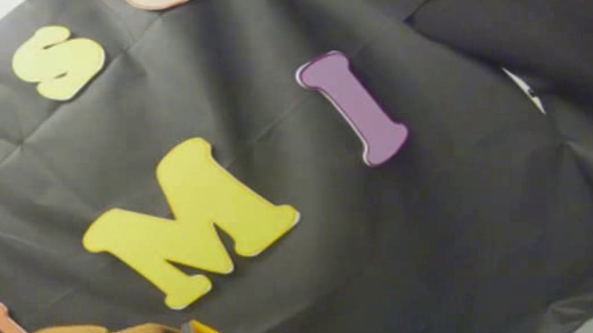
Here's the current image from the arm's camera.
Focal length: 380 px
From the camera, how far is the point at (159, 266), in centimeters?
74.7 cm
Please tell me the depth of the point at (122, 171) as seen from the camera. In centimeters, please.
73.4 cm
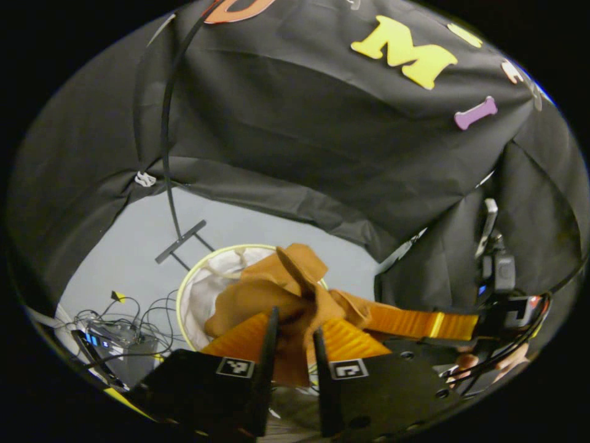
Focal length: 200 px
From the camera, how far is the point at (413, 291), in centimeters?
79.7 cm
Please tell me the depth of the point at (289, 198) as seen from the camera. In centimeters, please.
94.3 cm
